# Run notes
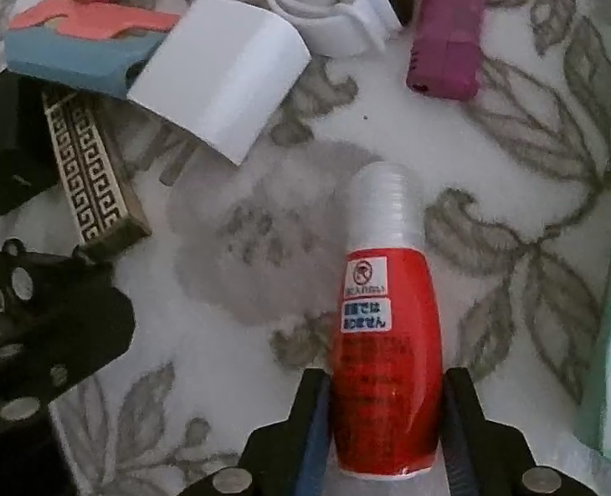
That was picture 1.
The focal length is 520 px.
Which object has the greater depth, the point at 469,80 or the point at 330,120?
point at 330,120
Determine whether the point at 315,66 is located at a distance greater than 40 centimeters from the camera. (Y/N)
N
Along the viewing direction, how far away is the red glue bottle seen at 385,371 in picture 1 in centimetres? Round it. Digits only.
11
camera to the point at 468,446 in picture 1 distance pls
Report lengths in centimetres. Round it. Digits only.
8
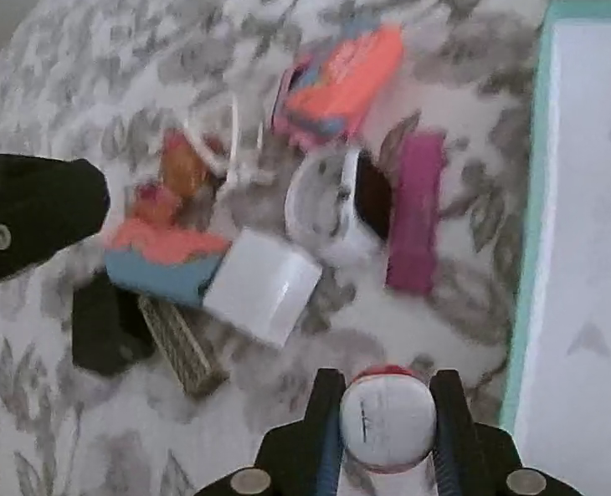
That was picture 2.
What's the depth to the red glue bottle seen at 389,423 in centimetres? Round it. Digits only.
10
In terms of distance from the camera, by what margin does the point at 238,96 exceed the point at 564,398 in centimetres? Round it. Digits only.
17
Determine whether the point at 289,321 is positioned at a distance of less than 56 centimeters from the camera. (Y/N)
Y
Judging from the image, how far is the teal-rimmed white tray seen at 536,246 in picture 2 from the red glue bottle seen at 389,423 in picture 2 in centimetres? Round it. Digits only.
11
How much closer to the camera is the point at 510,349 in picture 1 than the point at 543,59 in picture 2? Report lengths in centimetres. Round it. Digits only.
8
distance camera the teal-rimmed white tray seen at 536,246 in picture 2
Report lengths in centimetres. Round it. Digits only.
18
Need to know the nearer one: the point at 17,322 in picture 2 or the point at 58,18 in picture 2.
point at 17,322 in picture 2
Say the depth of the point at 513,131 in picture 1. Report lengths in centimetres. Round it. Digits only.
13
